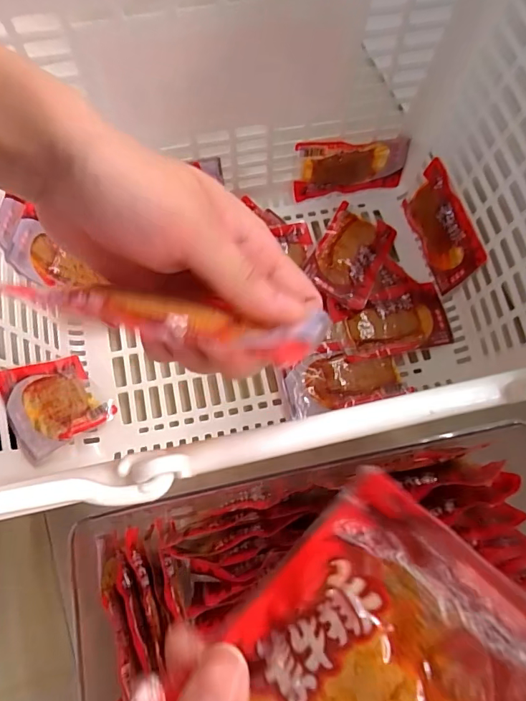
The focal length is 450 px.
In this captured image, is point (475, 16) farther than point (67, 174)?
Yes

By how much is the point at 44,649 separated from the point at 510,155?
0.519 metres

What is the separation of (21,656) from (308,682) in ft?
1.087

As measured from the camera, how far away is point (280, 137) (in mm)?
402

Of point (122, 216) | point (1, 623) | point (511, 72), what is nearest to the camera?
point (122, 216)

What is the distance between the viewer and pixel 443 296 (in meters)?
0.431

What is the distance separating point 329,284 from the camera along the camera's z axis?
0.413 meters

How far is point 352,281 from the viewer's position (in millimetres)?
416

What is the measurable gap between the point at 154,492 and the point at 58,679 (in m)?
0.286

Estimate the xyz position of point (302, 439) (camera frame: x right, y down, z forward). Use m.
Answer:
(0.016, 0.036, 0.179)

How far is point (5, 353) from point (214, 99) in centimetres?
25.2

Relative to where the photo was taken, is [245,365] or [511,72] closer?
[245,365]

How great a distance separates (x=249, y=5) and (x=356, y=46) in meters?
0.091

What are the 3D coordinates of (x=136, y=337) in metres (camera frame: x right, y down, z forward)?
(-0.117, -0.012, 0.416)

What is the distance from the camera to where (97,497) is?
0.160 meters

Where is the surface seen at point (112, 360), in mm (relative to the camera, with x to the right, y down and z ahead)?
(-140, 9, 415)

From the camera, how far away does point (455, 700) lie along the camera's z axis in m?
0.115

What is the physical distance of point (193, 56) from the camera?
327 millimetres

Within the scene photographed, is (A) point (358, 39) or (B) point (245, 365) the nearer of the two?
(B) point (245, 365)

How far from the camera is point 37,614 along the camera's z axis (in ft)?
1.174

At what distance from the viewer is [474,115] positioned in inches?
14.07

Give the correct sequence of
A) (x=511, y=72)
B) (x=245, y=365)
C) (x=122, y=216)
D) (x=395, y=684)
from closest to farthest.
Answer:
(x=395, y=684), (x=122, y=216), (x=245, y=365), (x=511, y=72)

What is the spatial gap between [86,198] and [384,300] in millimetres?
310
